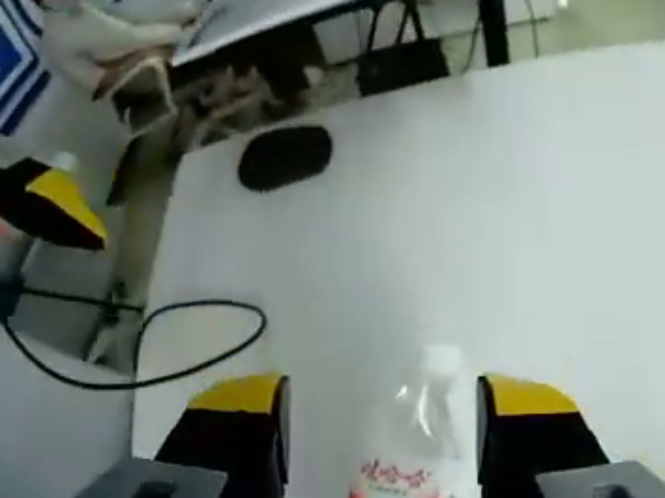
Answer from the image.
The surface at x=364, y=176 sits 34.9 cm from the camera.
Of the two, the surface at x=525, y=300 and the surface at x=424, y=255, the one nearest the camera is the surface at x=525, y=300.
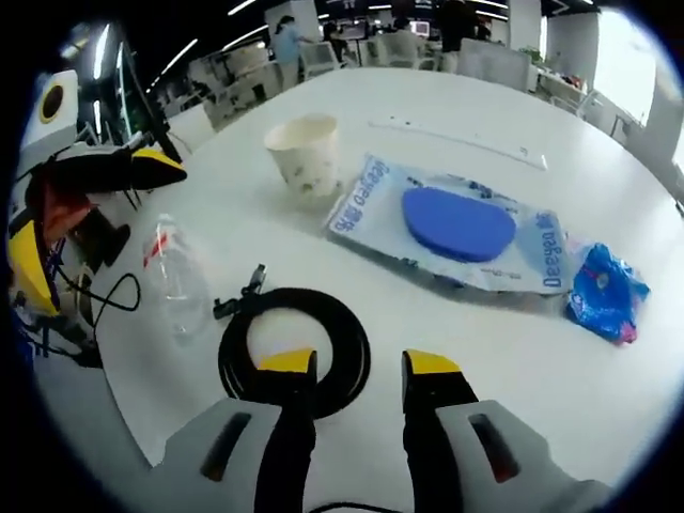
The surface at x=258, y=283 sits 16.6 cm from the camera.
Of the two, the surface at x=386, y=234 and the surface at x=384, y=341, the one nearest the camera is the surface at x=384, y=341.
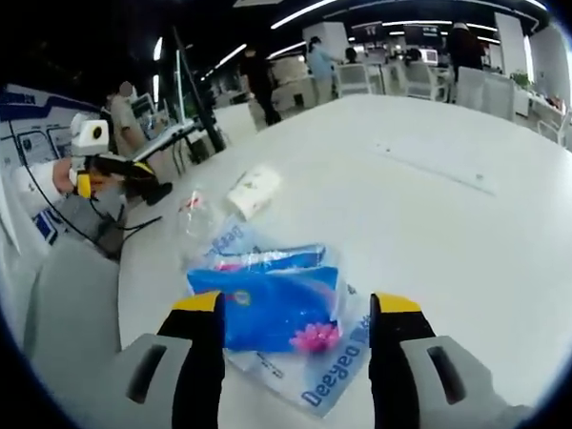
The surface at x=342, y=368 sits 11.1 cm from the camera.
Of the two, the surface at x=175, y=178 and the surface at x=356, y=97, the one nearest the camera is the surface at x=175, y=178.
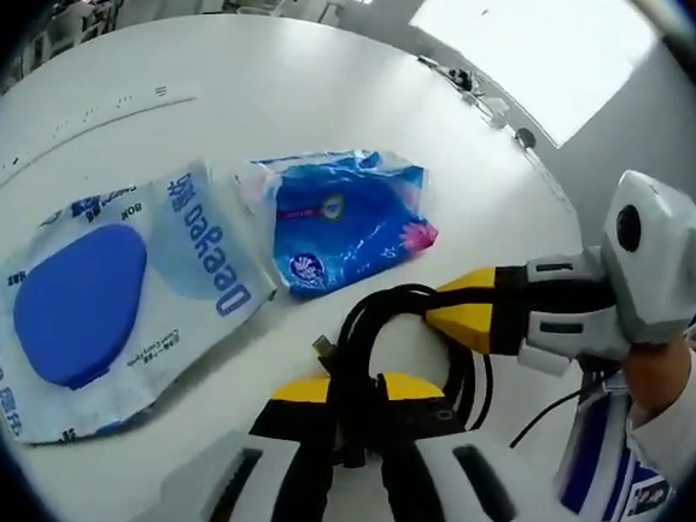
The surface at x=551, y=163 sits 134.4 cm from the camera.
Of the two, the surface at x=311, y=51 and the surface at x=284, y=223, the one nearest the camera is the surface at x=284, y=223.
